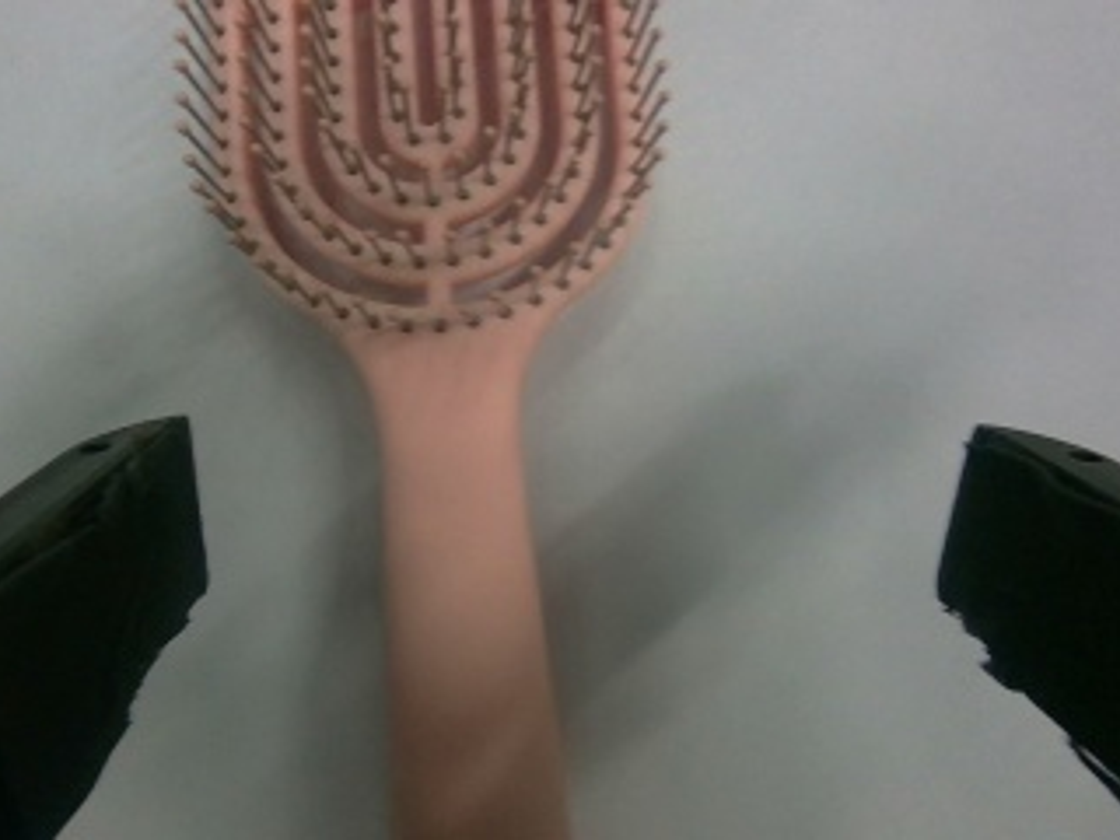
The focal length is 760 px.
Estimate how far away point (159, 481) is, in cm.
8.3
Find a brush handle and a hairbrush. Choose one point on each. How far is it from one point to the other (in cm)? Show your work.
Brush handle: pixel (477, 733), depth ~ 10.6 cm
Hairbrush: pixel (425, 134), depth ~ 11.6 cm
Gap in the image plane ~ 8.8 cm
Depth gap = 11.6 - 10.6 = 1.0 cm
Distance = sqrt(gap in the image plane**2 + depth gap**2) = sqrt(8.8**2 + 1.0**2) = 8.9 cm
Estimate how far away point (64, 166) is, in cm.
13.1
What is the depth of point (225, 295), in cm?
13.2
